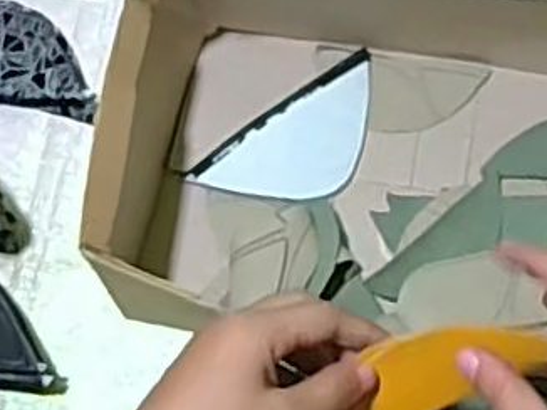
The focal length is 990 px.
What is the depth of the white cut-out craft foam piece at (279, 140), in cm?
62.2
